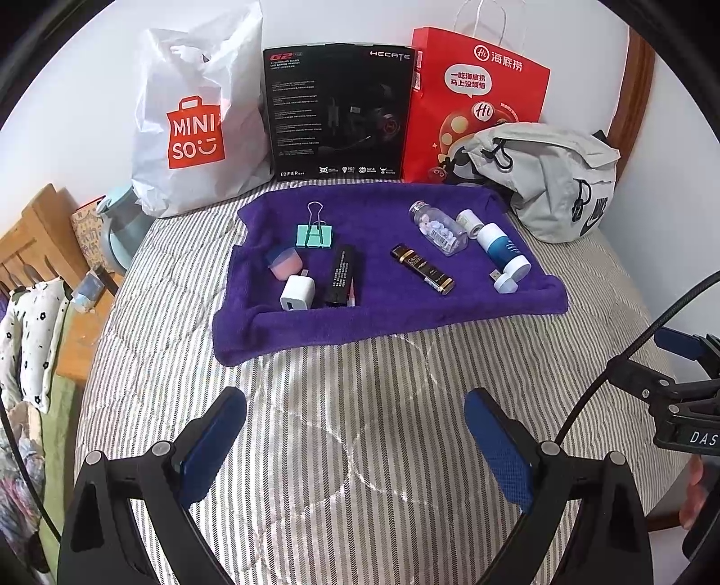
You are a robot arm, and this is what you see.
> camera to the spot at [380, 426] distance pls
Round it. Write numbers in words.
Twenty-one centimetres
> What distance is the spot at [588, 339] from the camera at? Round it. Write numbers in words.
Twenty-six centimetres
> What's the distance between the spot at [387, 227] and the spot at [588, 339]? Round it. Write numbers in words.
Thirty-one centimetres
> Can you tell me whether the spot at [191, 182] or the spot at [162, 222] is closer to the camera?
The spot at [191, 182]
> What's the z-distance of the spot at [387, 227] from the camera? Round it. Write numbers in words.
Thirty-five centimetres
